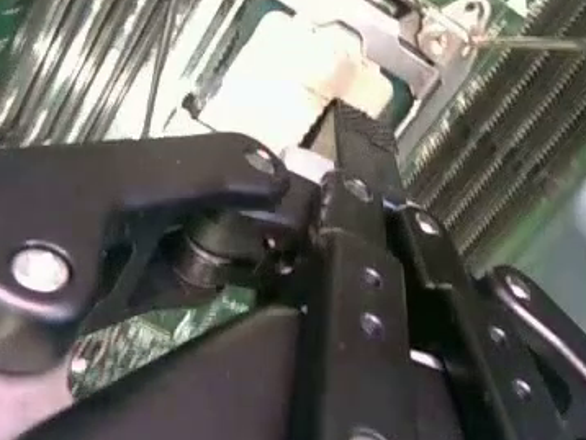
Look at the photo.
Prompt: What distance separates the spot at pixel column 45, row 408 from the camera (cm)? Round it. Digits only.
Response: 7

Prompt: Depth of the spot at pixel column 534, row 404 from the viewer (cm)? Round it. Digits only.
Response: 9

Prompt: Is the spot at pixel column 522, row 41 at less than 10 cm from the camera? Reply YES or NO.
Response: NO.

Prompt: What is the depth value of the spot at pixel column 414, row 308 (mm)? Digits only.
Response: 112

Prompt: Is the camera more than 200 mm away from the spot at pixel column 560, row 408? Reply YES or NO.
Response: NO.

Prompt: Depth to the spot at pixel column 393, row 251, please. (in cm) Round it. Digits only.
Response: 12

